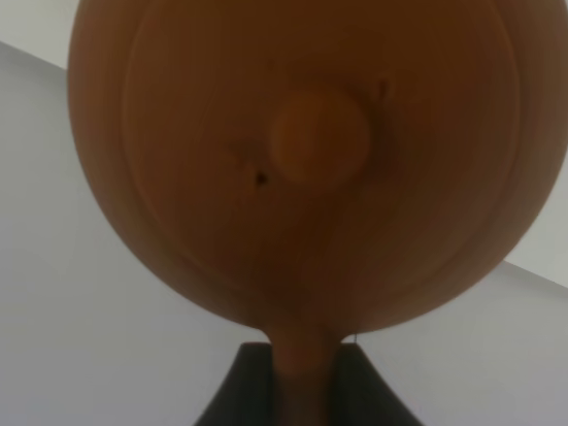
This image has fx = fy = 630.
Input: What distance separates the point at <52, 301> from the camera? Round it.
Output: About 0.31 meters
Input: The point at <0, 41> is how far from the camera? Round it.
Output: About 0.25 meters
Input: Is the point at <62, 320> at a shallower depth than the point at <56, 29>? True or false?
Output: False
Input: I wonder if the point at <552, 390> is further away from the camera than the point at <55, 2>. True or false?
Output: True
